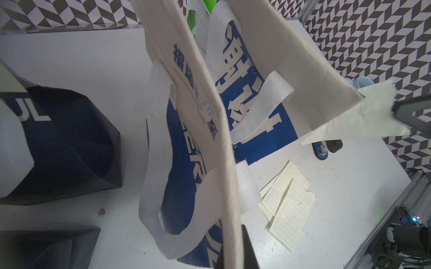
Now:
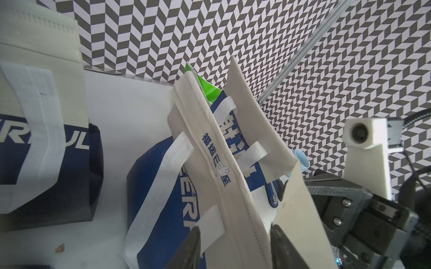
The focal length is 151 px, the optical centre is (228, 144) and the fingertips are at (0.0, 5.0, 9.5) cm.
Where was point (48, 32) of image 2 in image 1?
out of view
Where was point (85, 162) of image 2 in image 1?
[59, 136]
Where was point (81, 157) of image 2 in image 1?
[49, 131]
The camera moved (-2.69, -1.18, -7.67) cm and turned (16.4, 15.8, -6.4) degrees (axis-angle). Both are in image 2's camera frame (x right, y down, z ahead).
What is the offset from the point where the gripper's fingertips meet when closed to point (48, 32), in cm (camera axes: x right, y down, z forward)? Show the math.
In image 1: out of view, so can't triangulate
Depth: about 10.6 cm
Right of the camera: about -12.6 cm
Down from the camera: about -7.3 cm
From the fingertips = (right, down, depth) - fingertips = (-12.6, -7.3, 10.6) - (0.0, 5.0, 9.5) = (-12.6, -12.3, 1.1) cm
Between the fingers? no
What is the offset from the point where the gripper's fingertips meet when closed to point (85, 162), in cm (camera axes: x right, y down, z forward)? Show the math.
In image 1: (59, 136)
Lens distortion: small
With the camera's turn undone = (59, 136) rotated by (-16.4, -15.8, 6.4) degrees = (-83, 155)
Disparity in x = -83 - 85 = -168 px
Pixels from centre = -83 - 228 = -311 px
Depth = (focal length * move right - pixels from centre * move ahead) / disparity = (151 * (-2.69) - (-311) * (-7.67)) / (-168) = (-406.19 - 2385.37) / (-168) = -2791.56 / (-168) = 16.6 cm
Right of the camera = (x - centre x) * depth / focal length = (85 - 228) * 16.6 / 151 = -15.7 cm
Down from the camera = (y - centre y) * depth / focal length = (162 - 144) * 16.6 / 151 = 2.0 cm
From the fingertips = (right, down, depth) - fingertips = (-15.7, 2.0, 16.6) - (0.0, 5.0, 9.5) = (-15.7, -3.0, 7.1) cm
Between the fingers? no
